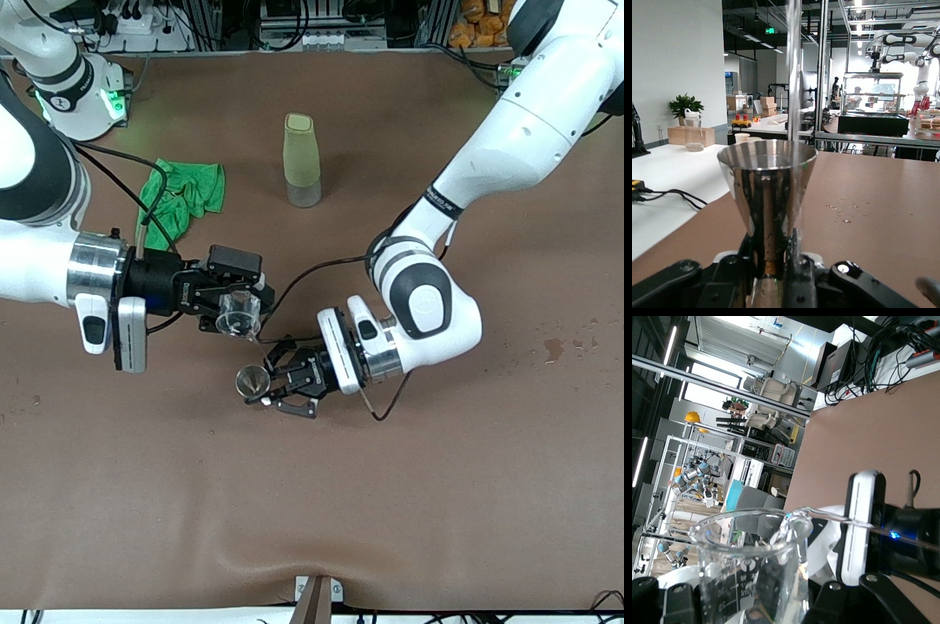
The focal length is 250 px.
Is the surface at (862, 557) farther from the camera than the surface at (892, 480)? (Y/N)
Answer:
N
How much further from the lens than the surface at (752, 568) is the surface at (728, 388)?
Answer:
Close to 116.1 cm.
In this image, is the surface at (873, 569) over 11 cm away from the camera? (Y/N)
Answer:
Y
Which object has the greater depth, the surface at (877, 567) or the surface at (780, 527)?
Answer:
The surface at (877, 567) sits farther back.
